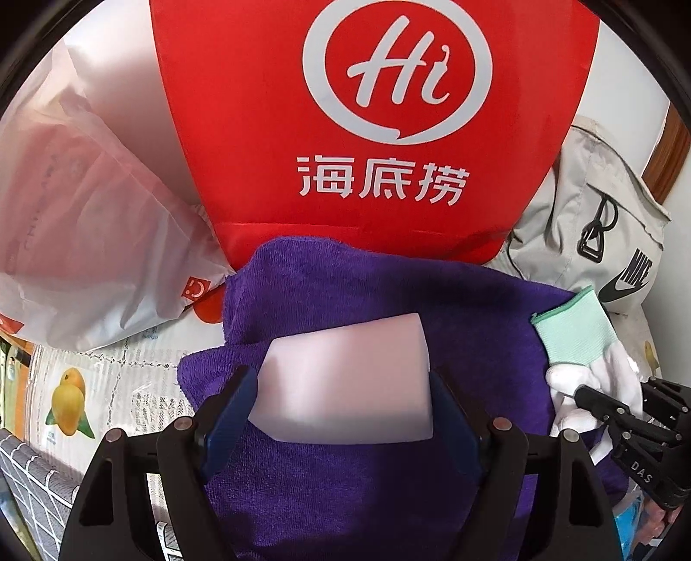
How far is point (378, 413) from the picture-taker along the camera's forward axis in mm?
89

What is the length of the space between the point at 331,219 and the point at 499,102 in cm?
12.1

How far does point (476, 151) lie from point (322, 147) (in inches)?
3.25

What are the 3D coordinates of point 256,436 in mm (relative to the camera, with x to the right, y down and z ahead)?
(-45, 72, 122)

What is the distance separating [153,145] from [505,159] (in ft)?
0.74

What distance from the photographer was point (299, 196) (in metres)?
0.14

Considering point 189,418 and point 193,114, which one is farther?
point 193,114

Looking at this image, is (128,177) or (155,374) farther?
(155,374)

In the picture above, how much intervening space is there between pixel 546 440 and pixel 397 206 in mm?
142

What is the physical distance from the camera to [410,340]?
0.10 metres

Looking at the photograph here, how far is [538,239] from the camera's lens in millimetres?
192

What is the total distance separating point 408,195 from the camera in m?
0.14

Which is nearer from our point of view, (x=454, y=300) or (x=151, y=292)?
(x=151, y=292)

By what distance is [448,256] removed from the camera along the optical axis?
18.9 cm

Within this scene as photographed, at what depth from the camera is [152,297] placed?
14.9cm

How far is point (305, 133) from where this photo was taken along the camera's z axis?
0.11m

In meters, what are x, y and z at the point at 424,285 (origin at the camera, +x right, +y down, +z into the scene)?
(0.057, -0.010, 0.177)

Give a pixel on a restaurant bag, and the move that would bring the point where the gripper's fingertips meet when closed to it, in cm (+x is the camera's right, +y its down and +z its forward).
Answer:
(376, 130), offset (1.7, -11.6, -2.3)

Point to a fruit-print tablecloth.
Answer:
(74,401)
